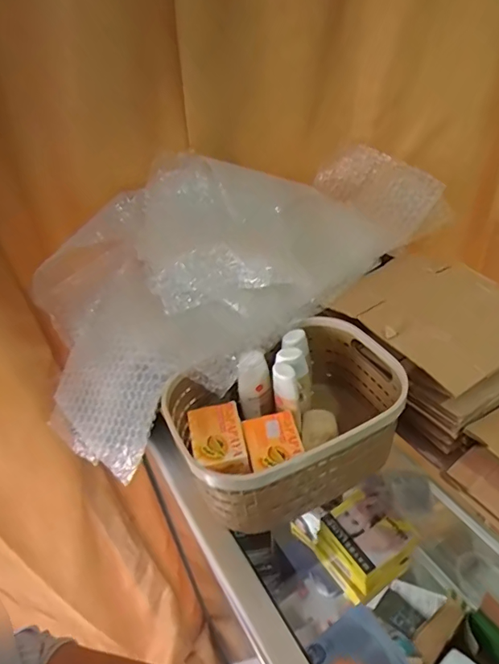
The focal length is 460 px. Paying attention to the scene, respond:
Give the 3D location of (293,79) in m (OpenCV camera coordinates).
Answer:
(0.055, -0.316, 0.576)

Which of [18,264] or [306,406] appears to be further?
[18,264]

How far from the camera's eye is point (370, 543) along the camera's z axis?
54.1cm

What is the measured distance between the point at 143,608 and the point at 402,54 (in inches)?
44.30

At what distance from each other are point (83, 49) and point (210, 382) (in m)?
0.342

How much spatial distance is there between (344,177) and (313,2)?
205 mm

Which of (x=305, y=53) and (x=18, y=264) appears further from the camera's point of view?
(x=18, y=264)

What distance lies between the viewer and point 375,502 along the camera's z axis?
0.584 meters

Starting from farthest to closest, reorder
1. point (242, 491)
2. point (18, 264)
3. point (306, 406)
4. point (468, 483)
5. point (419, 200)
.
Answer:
point (18, 264) > point (419, 200) > point (306, 406) > point (468, 483) > point (242, 491)

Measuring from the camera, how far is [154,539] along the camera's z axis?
998 mm

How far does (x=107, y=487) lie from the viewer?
734 millimetres

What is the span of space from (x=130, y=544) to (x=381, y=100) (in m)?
0.868

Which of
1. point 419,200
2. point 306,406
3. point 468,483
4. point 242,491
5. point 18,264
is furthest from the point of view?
point 18,264

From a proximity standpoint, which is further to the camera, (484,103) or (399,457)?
(399,457)

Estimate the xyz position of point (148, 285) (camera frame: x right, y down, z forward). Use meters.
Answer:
(-0.112, -0.051, 0.508)

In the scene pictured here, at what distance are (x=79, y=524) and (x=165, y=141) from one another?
0.585 m

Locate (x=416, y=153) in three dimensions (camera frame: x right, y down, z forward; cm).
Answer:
(23.6, -25.2, 65.1)

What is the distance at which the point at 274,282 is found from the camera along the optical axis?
50.3cm

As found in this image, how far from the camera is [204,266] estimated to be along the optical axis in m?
0.517

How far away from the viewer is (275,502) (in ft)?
1.310

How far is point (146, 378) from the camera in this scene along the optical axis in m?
0.467

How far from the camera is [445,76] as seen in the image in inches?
23.11

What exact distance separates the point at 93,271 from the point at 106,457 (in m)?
0.216
